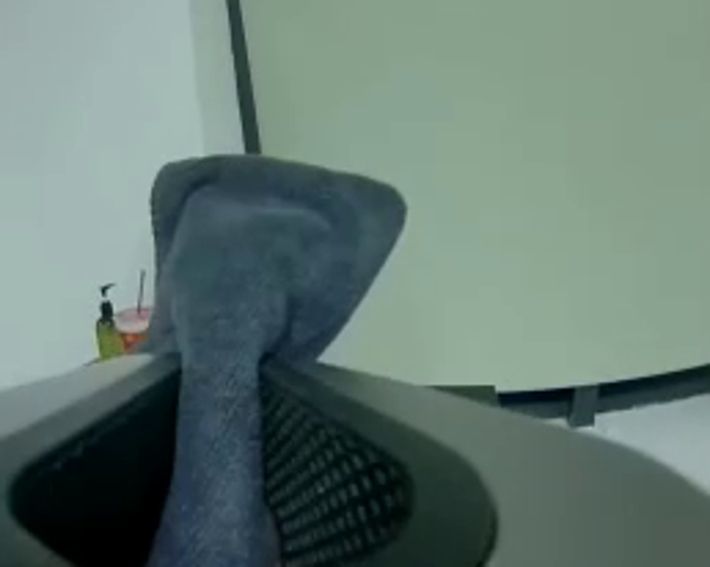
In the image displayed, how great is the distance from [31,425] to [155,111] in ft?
2.932

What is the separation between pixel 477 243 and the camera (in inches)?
37.39

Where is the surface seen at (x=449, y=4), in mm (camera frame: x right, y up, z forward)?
(242, 579, 784)

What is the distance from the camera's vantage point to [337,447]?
3.50 inches

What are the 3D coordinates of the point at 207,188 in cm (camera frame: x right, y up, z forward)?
(-4.5, 2.8, 12.1)

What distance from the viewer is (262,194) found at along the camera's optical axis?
12.4 cm

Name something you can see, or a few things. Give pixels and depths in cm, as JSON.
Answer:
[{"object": "cloth", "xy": [235, 367], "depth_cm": 10.6}]

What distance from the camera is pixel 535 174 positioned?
0.882m

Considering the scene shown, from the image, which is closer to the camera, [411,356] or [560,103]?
[560,103]

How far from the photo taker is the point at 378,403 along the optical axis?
0.092m

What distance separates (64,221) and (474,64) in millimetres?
1072

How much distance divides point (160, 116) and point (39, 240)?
539 mm

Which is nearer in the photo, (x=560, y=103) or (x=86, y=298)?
(x=560, y=103)

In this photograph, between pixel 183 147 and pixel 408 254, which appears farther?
pixel 408 254

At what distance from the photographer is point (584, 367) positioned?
0.999 meters

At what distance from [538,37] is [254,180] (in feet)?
3.014

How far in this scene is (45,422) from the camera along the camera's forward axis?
0.065 m

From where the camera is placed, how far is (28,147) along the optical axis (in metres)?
0.846
